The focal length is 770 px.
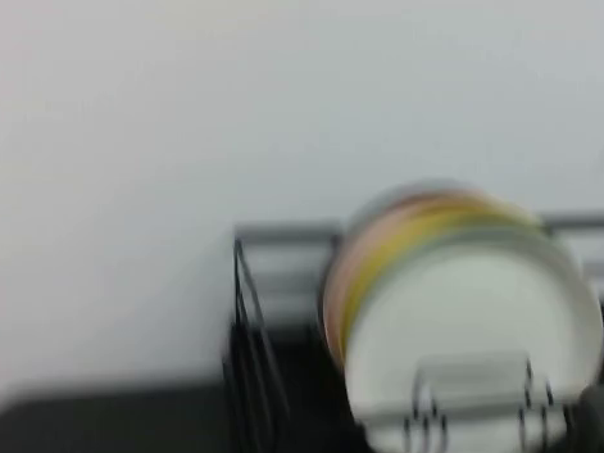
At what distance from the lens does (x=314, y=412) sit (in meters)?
0.654

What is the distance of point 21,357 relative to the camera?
0.701 m

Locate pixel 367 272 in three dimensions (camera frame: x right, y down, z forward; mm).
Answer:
(48, 34, 570)

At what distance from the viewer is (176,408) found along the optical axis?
0.695 m

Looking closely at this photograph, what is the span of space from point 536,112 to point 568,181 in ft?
0.257

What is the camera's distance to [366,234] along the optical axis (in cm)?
60.4

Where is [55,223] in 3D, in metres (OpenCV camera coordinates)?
(-0.202, -0.002, 0.649)

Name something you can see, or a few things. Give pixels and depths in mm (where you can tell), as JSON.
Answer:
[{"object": "rack", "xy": [249, 350]}, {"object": "plate", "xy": [476, 336], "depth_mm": 604}]

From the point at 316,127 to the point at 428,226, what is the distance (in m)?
0.142

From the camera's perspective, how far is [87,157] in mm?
630

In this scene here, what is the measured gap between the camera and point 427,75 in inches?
25.51

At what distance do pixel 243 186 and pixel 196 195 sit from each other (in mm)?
39

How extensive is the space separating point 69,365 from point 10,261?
114 mm

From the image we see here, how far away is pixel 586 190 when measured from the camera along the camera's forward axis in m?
0.717

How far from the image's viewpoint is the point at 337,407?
66.2cm
